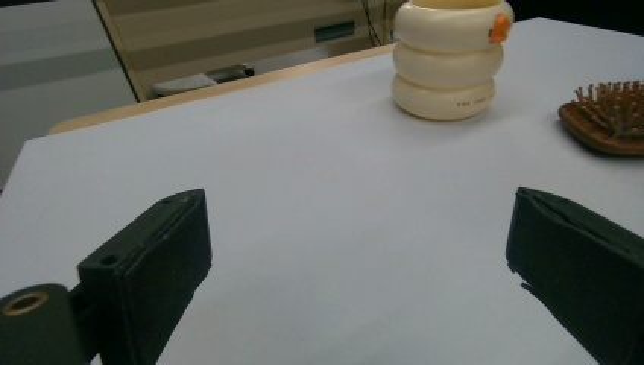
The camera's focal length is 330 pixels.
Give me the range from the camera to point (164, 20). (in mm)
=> About 1226 mm.
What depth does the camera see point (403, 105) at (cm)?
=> About 33 cm.
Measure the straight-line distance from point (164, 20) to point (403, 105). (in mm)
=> About 1236 mm.
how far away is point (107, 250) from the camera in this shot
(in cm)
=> About 6 cm.
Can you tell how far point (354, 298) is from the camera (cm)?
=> About 18 cm.
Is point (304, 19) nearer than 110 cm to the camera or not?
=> No.
